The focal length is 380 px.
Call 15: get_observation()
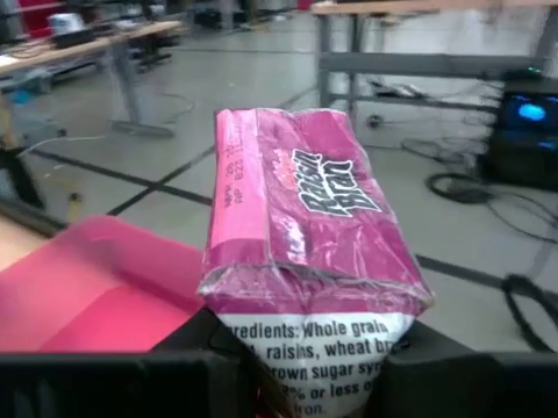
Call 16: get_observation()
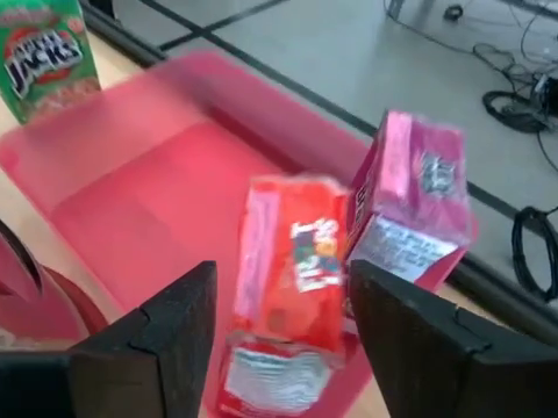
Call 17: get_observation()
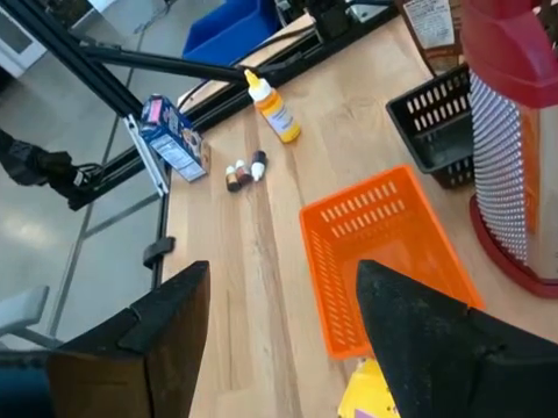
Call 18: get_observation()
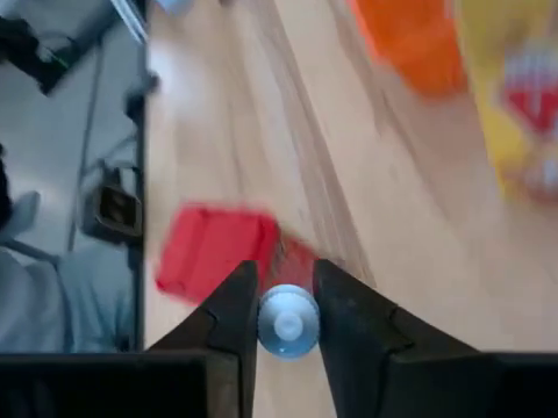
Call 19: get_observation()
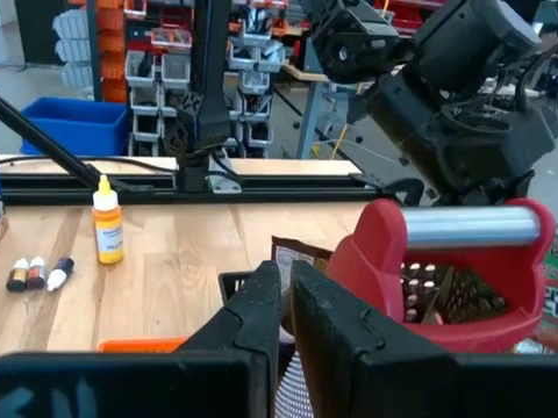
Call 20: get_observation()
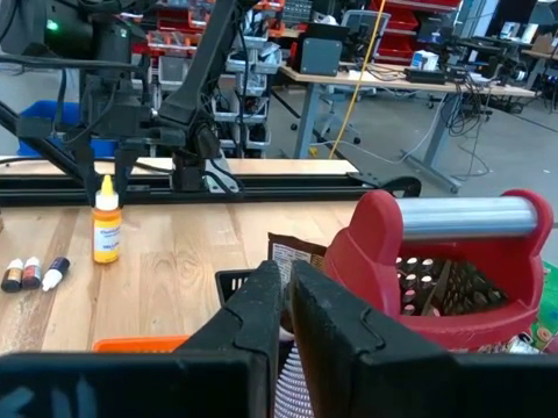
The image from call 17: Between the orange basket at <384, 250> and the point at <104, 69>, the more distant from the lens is the point at <104, 69>.
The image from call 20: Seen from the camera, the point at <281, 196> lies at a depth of 0.68 meters.
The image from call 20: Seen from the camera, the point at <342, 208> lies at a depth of 0.70 meters.
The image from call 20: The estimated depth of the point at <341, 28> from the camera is 2.10 meters.
